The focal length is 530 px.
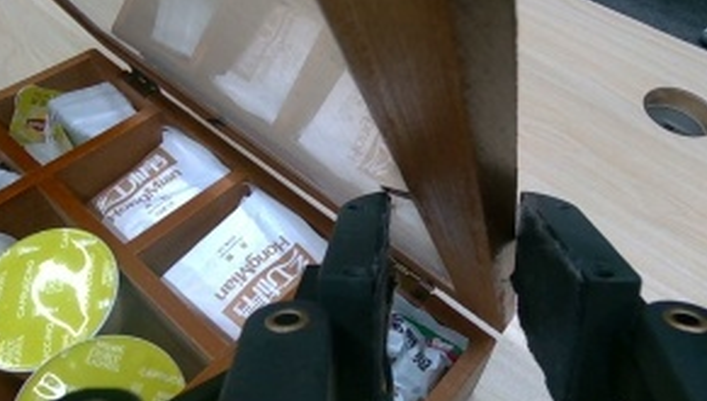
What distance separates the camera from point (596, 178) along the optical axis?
30.0cm

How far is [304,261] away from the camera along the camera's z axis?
0.740 feet

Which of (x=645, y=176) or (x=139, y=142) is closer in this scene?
(x=139, y=142)

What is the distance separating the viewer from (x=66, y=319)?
0.20 metres

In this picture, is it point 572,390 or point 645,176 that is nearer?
point 572,390

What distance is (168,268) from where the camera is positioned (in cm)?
22.4

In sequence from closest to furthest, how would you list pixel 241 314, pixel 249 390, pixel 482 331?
pixel 249 390 → pixel 482 331 → pixel 241 314

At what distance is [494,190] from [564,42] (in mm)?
353

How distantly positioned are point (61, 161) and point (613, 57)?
0.36 metres

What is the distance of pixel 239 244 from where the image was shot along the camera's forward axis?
0.23 metres

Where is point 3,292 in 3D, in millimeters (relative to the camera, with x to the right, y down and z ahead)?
(-127, 34, 207)

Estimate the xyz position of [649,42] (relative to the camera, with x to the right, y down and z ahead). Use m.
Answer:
(0.228, -0.122, 0.384)

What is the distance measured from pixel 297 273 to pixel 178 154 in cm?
9.3

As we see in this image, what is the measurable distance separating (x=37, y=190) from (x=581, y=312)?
0.777 feet

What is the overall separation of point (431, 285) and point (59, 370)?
5.12 inches

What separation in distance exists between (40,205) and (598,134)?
0.31m

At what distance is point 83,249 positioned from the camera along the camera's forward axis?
0.697 feet

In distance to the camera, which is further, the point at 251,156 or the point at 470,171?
the point at 251,156

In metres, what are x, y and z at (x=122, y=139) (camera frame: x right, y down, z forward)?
(-0.107, -0.028, 0.258)

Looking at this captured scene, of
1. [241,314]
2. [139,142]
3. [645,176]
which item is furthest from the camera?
[645,176]

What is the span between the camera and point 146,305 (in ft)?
0.68

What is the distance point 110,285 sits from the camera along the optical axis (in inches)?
8.06

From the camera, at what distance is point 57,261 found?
211 mm
